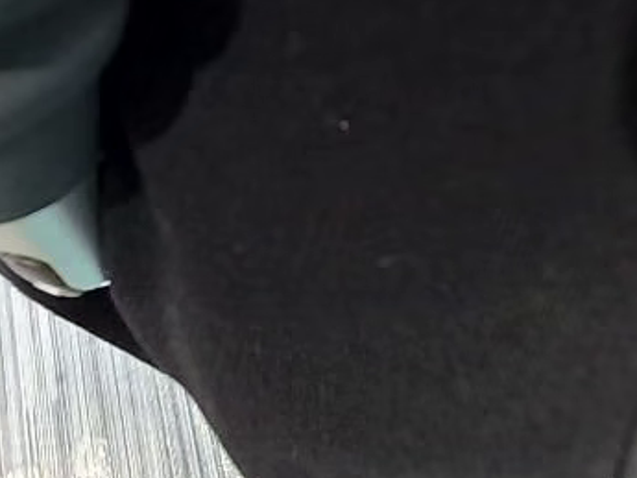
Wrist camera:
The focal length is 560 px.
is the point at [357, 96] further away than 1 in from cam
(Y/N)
Y
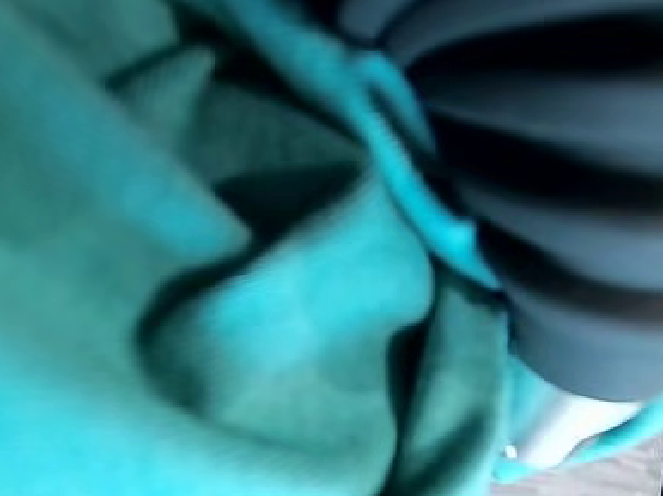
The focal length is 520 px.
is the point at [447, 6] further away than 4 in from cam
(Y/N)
N
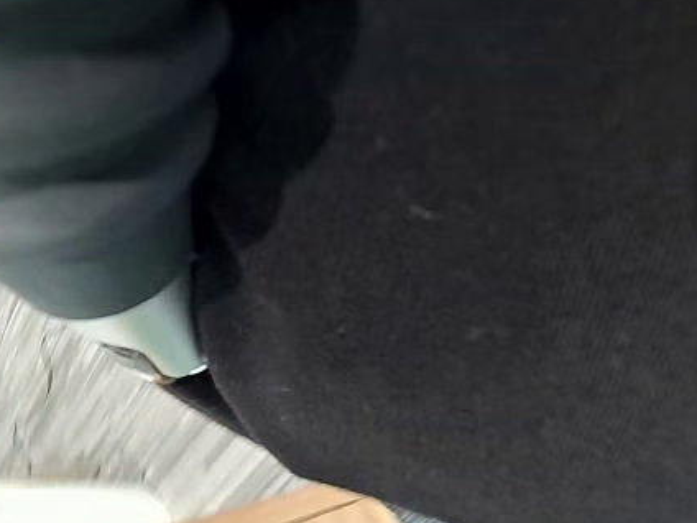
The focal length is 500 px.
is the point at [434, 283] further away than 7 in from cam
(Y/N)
N
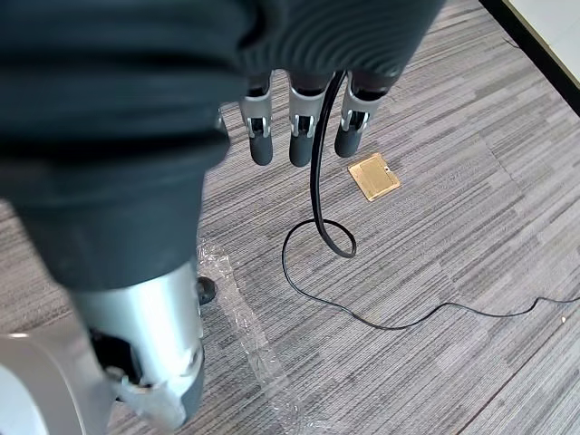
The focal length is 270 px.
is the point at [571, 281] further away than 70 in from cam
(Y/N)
N
